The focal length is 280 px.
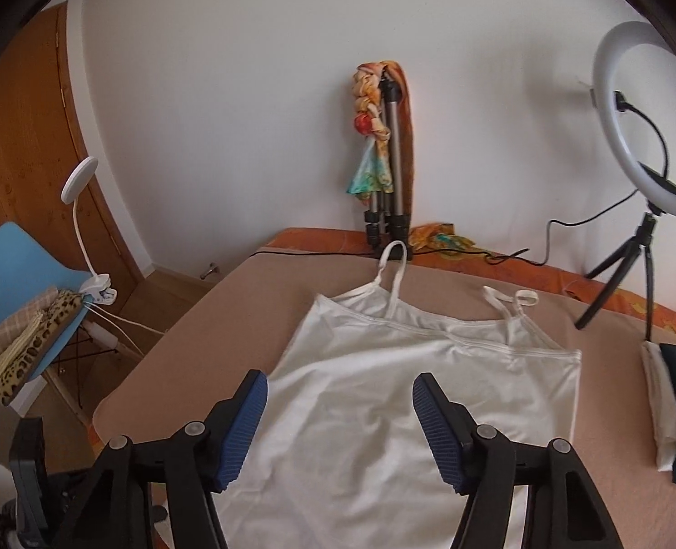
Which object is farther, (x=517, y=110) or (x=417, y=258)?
(x=417, y=258)

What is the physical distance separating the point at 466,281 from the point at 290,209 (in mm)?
424

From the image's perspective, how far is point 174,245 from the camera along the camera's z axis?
3.408 ft

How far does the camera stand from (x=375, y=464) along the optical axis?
0.214 meters

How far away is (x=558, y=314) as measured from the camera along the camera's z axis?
321 millimetres

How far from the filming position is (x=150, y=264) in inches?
50.65

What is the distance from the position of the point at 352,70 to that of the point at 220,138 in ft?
1.227

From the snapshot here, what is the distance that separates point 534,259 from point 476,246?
0.386ft

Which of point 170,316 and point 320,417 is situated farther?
point 170,316

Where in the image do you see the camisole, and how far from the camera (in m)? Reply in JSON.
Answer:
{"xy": [403, 394], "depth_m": 0.271}

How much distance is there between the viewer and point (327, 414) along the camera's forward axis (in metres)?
0.265

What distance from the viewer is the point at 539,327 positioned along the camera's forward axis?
310 mm

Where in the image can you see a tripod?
(635, 249)

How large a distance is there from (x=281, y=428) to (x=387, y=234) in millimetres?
373

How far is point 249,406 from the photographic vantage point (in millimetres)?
87

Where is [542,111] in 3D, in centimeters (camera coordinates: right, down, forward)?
(29.9, -25.5, 28.5)

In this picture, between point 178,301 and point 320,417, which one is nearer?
point 320,417

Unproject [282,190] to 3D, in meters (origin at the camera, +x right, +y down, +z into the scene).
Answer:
(-0.127, -0.195, 0.621)

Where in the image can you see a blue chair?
[21, 294]

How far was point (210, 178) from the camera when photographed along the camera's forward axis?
0.699 metres
